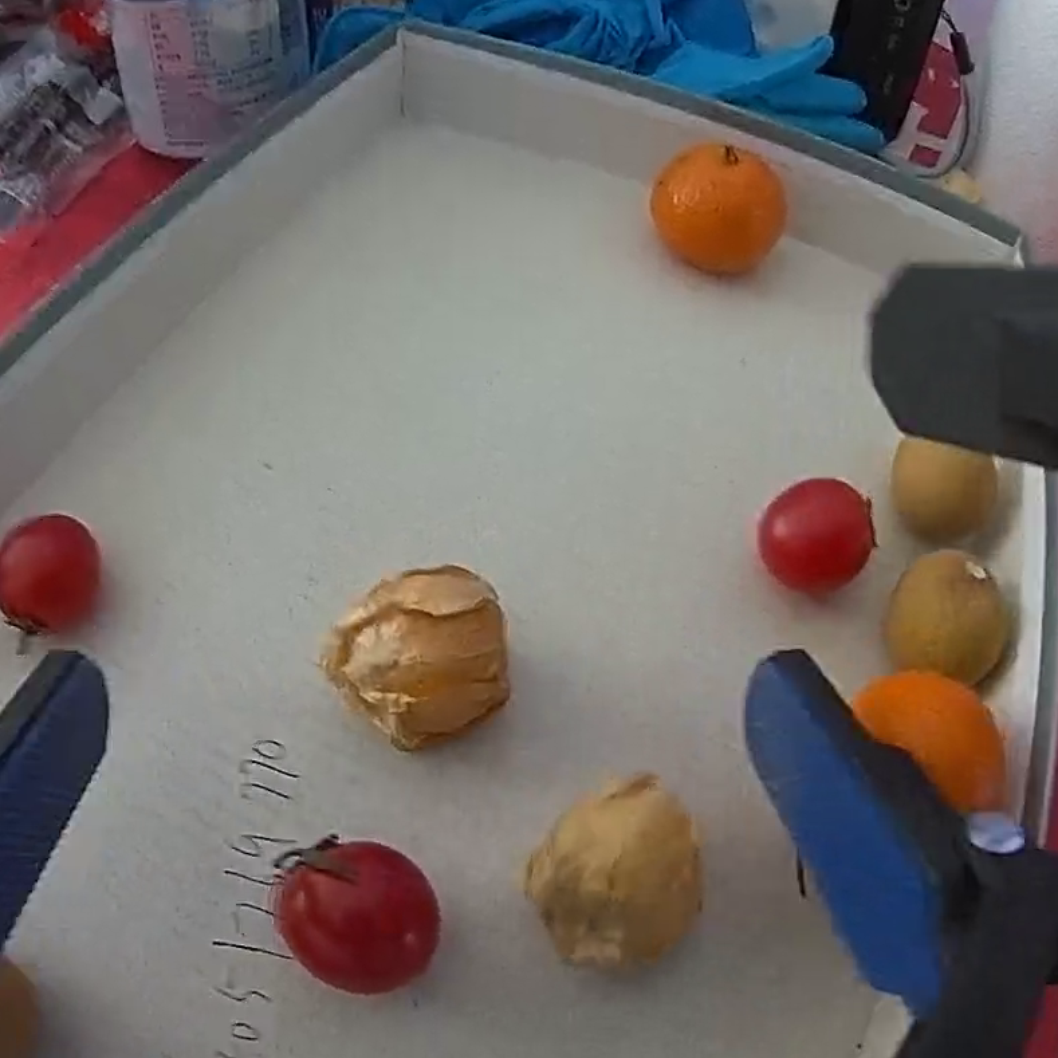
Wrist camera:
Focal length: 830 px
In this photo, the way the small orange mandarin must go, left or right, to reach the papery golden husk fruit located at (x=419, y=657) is left.
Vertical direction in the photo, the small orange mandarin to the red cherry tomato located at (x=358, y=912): down.
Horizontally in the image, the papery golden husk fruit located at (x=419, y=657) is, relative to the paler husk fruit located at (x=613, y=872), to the left.
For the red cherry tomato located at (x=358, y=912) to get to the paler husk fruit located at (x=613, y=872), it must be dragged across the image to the right.
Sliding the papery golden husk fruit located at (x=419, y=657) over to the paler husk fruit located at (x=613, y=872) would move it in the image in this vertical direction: down.
